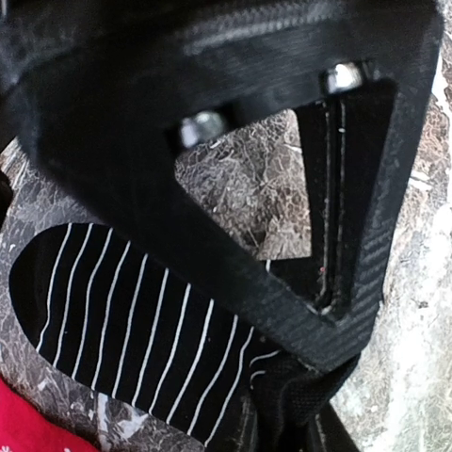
[request] If columns are counted from the image's left edge, is the red sock near (18, 416)'s column number minus the black striped sock near (116, 322)'s positive or negative?
[reply] negative
[request] Rotate the picture 270 degrees clockwise. Does the red sock near (18, 416) end up above or below the black striped sock near (116, 322)?
[reply] below
[request] Calling sorted(objects, key=lambda o: o.y) on pixel coordinates with y pointing down, which is first, the red sock near (18, 416) or the black striped sock near (116, 322)?
[reply] the black striped sock
